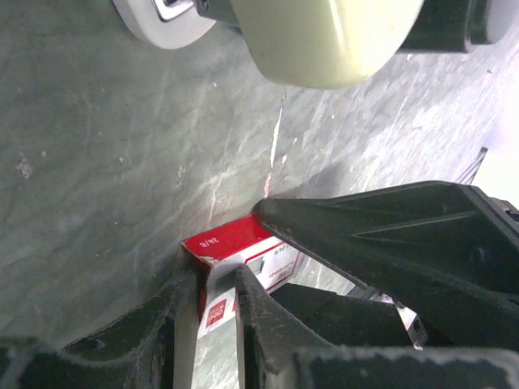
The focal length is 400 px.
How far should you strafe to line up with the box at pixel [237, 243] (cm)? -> 0.8 right
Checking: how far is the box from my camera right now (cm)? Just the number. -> 14.8
